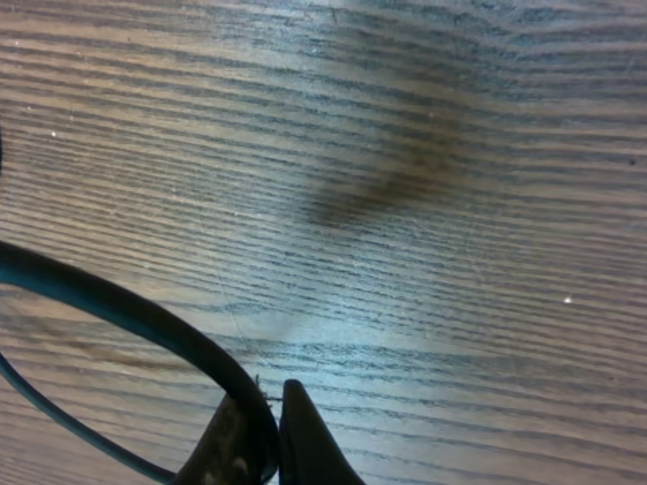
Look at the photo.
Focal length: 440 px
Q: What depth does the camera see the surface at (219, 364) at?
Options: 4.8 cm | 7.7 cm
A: 7.7 cm
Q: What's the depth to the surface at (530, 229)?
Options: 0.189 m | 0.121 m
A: 0.121 m
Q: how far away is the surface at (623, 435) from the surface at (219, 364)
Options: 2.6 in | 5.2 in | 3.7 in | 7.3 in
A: 5.2 in
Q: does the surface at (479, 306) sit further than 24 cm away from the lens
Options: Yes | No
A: No
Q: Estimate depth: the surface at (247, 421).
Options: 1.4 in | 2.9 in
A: 2.9 in
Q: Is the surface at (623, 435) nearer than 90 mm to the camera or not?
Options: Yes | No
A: No
